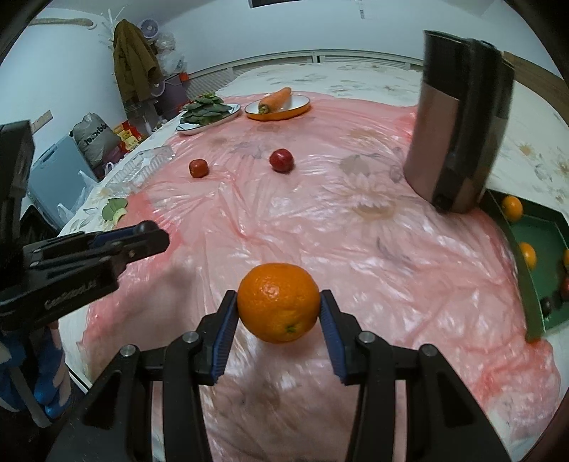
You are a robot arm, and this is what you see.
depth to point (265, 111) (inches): 17
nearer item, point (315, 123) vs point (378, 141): point (378, 141)
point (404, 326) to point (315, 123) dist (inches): 16
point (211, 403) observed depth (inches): 5
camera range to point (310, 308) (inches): 4
